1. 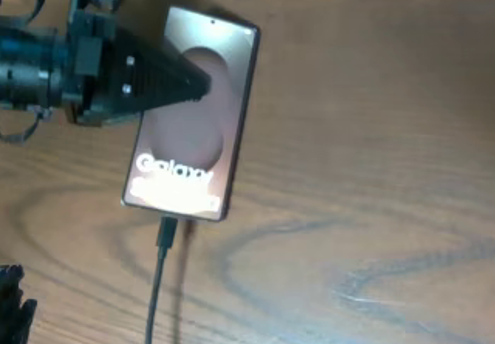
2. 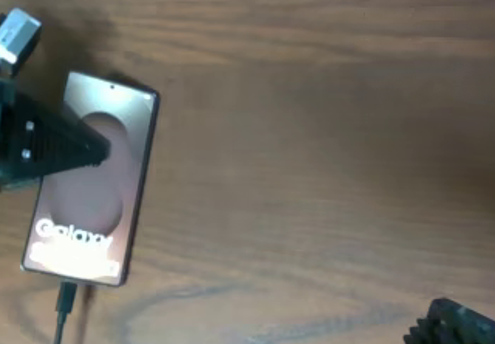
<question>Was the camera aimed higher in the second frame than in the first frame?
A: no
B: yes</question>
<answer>B</answer>
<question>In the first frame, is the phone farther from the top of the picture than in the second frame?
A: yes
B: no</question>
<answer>B</answer>
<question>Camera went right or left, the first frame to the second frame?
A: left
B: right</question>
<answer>B</answer>
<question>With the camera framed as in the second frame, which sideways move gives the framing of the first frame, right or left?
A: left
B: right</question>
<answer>A</answer>
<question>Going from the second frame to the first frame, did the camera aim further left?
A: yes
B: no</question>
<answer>A</answer>
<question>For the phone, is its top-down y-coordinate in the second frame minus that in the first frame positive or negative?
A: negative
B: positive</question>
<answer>B</answer>
